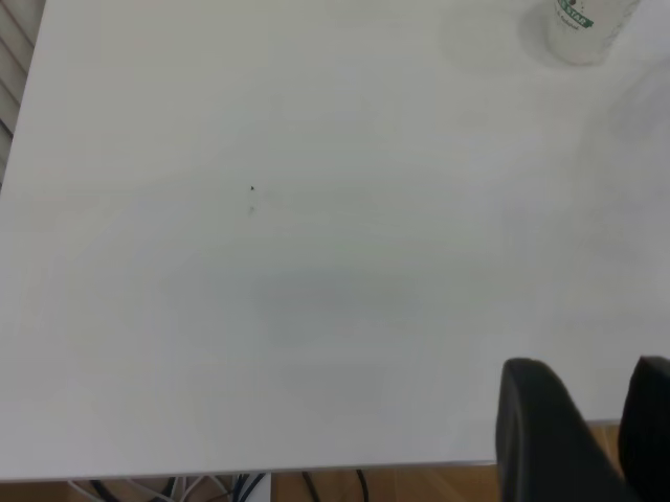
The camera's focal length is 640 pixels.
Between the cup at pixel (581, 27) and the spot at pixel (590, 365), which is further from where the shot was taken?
the cup at pixel (581, 27)
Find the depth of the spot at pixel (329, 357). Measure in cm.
49.3 cm
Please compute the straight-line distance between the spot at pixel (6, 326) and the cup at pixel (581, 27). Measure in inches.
21.5 in
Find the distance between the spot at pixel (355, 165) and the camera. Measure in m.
0.570 m
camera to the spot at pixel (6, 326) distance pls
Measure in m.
0.509 m
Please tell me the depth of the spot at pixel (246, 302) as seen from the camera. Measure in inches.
20.2 in
